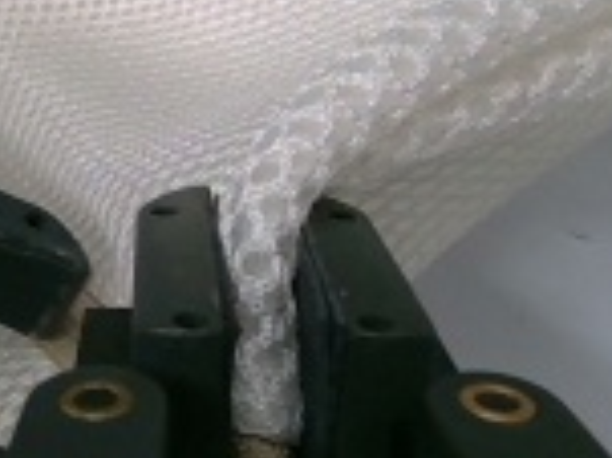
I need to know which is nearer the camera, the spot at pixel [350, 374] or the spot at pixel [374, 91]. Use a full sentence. In the depth comparison of the spot at pixel [350, 374] and the spot at pixel [374, 91], the closer one is the spot at pixel [350, 374].
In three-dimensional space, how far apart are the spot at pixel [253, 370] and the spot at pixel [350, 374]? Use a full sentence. The Euclidean distance from the spot at pixel [253, 370] to the spot at pixel [350, 374] measures 1.7 cm.
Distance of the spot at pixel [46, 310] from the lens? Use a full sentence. As far as I can tell, the spot at pixel [46, 310] is 15.1 cm from the camera.
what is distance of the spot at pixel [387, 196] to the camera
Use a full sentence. The spot at pixel [387, 196] sits 11.9 cm from the camera.
